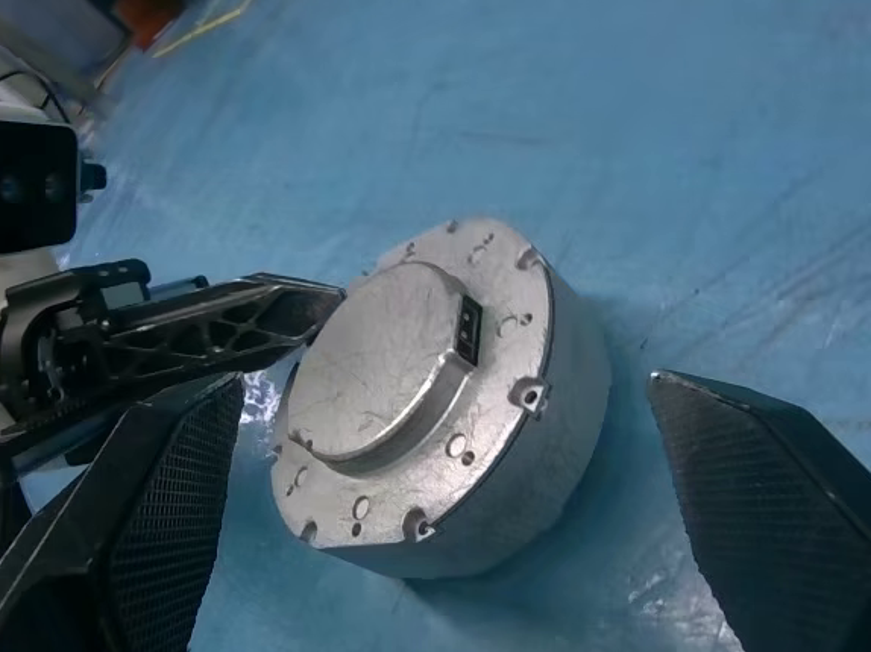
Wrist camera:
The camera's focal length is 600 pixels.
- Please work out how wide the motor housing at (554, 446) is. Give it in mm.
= 77
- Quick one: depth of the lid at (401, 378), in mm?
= 137
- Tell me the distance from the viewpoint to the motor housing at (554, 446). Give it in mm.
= 127
